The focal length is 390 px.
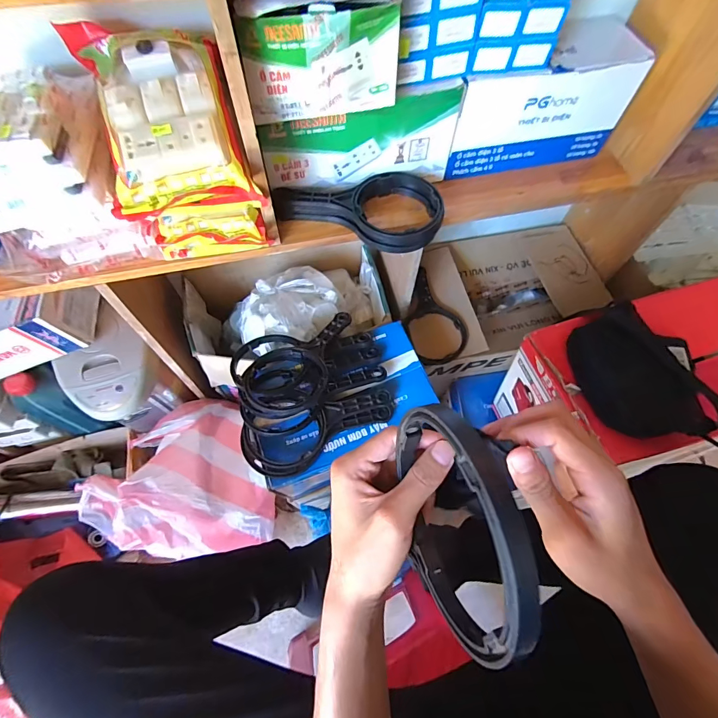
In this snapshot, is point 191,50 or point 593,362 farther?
point 593,362

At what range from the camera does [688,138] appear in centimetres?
70.9

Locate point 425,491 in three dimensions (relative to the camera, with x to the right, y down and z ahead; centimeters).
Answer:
(4.4, 8.9, 26.0)

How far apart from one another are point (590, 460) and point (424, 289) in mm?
652

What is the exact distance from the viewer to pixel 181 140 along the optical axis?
0.41 meters

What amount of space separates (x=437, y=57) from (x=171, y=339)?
64.5cm

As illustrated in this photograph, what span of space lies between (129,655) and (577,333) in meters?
0.71

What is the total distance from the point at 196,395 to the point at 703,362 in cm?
97.4

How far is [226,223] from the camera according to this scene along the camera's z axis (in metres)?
0.49

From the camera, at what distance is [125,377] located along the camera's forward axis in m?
0.74

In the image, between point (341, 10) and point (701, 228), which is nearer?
point (341, 10)

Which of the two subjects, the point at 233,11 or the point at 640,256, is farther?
the point at 640,256

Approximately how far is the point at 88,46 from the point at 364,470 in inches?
21.73

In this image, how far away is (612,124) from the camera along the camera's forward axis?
0.62m

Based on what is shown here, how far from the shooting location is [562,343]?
2.026 ft

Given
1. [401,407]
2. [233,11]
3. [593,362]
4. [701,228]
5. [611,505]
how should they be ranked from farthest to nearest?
[701,228] → [401,407] → [593,362] → [233,11] → [611,505]

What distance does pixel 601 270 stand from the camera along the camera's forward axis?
2.937 ft

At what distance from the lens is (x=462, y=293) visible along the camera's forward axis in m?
0.85

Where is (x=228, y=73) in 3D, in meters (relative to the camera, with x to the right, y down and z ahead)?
(-0.122, -0.268, 0.362)

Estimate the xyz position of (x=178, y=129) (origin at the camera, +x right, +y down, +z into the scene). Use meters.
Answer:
(-0.195, -0.249, 0.418)

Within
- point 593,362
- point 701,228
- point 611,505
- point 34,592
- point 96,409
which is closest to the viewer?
point 611,505

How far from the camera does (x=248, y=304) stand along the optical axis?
767 mm

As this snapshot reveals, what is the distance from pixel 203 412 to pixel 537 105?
2.715ft
